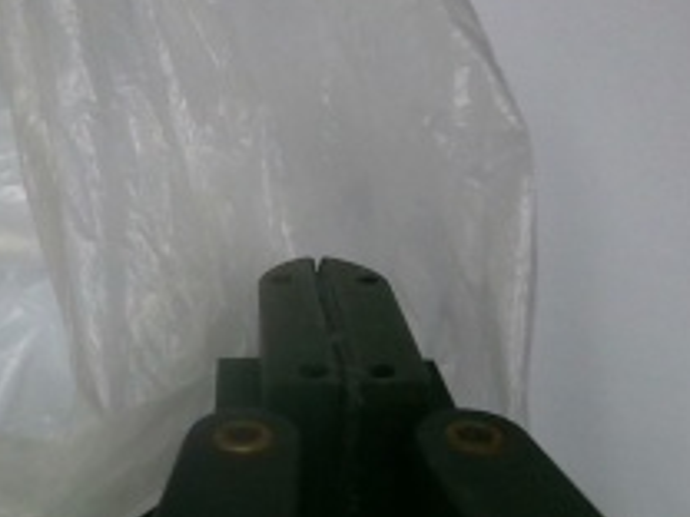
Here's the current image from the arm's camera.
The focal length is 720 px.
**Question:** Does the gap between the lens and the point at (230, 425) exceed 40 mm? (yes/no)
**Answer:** yes

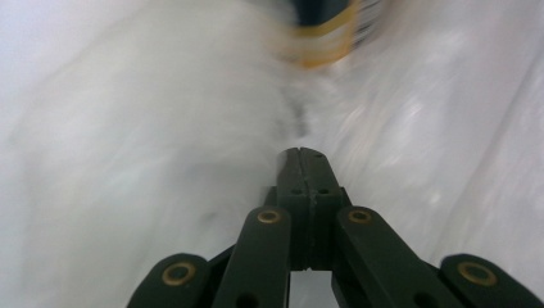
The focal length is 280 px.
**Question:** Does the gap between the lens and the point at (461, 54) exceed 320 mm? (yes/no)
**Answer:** no

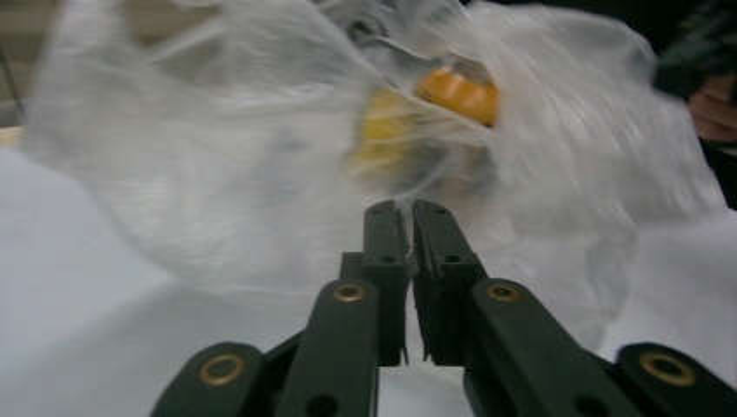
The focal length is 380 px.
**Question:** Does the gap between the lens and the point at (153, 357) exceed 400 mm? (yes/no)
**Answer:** no

